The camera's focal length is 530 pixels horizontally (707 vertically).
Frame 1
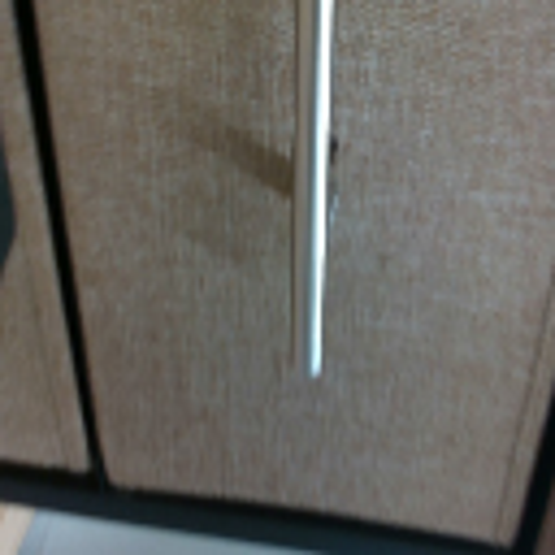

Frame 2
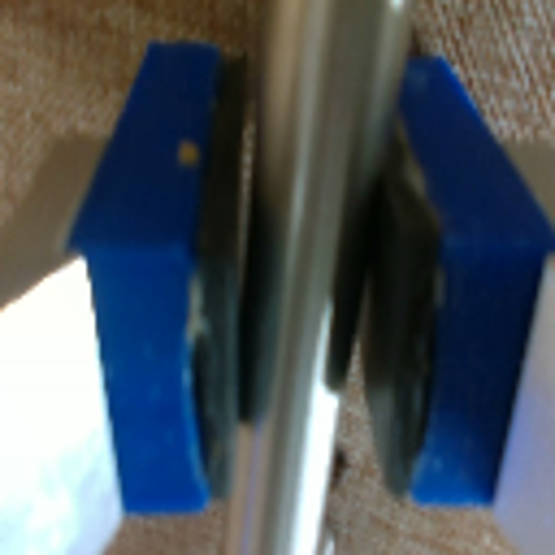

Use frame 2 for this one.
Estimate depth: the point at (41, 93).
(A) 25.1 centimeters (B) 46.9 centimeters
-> A
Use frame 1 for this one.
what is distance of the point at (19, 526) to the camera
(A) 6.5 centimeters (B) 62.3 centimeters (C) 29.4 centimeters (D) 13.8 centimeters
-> B
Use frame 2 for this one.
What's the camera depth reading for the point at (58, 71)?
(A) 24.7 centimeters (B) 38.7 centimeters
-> A
